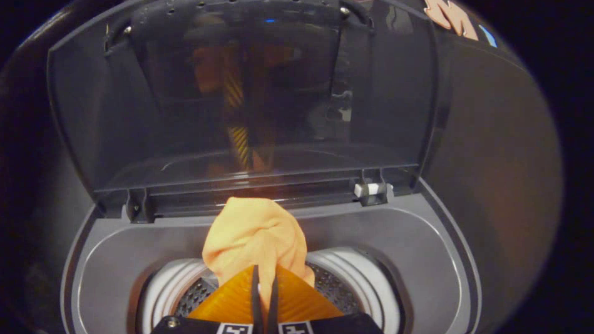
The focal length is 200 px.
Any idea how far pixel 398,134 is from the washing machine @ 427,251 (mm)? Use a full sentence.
From pixel 398,134 to the washing machine @ 427,251 it is 122mm.
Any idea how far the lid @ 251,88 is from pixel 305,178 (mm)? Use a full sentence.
From the lid @ 251,88 to pixel 305,178 it is 95mm.
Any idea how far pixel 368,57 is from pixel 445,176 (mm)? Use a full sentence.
From pixel 368,57 to pixel 445,176 it is 172mm.
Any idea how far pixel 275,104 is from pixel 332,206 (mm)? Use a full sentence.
From pixel 275,104 to pixel 332,206 it is 109mm.
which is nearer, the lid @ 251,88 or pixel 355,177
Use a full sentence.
Of pixel 355,177 and the lid @ 251,88, the one nearer the lens is the lid @ 251,88.
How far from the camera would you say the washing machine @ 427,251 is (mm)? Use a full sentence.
The range from the camera to the washing machine @ 427,251 is 145mm.
